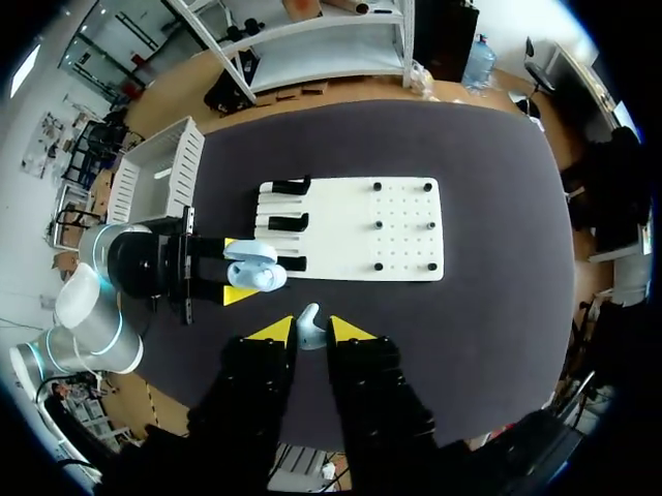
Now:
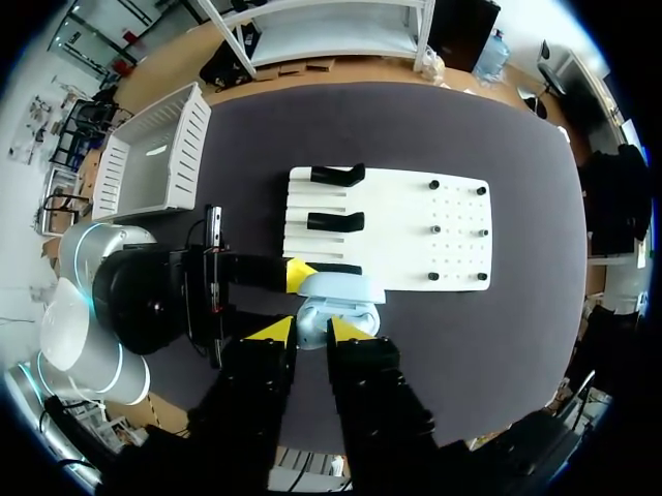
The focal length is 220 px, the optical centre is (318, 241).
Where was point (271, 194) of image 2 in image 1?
[249, 205]
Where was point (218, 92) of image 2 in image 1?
[221, 118]
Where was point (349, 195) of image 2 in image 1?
[303, 202]
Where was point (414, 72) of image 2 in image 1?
[403, 88]
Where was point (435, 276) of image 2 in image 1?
[380, 266]
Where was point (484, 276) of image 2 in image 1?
[434, 266]
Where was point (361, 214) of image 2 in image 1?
[306, 214]
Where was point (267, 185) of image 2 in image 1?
[246, 198]
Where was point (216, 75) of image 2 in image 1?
[219, 102]
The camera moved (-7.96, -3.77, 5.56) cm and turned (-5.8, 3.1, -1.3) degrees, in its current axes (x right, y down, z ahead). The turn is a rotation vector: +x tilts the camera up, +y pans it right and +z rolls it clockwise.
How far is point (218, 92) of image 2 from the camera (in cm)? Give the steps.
Match in image 1: (221, 118)
Lens distortion: too large to triangulate
Estimated depth ≈ 123.0 cm
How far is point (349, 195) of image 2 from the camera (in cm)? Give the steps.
Match in image 1: (303, 202)
Lens distortion: small
With the camera's turn undone = (303, 202) rotated by (5.8, -3.1, 1.3) degrees = (292, 178)
Shift in x = 292 - 349 = -57 px
Pixels from centre = 292 - 318 = -26 px
Depth = (focal length * move right - pixels from centre * move ahead) / shift = (220 * (-7.96) - (-26) * 5.56) / (-57) = (-1751.2 - (-144.56)) / (-57) = -1606.64 / (-57) = 28.2 cm
